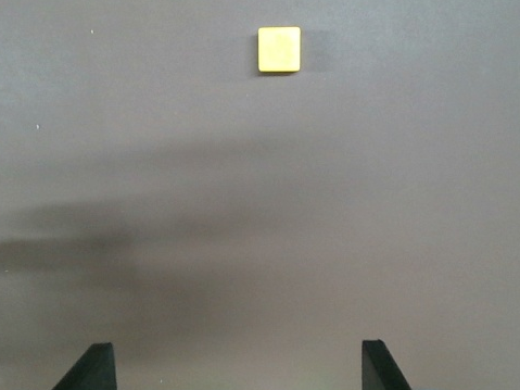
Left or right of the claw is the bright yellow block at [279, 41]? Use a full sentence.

In the photo, the bright yellow block at [279, 41] is found to the right of the gripper.

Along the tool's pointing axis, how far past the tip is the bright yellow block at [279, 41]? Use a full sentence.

To be level with the bright yellow block at [279, 41], the gripper must still advance 36.5 cm.

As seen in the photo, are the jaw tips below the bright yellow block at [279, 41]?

Yes.

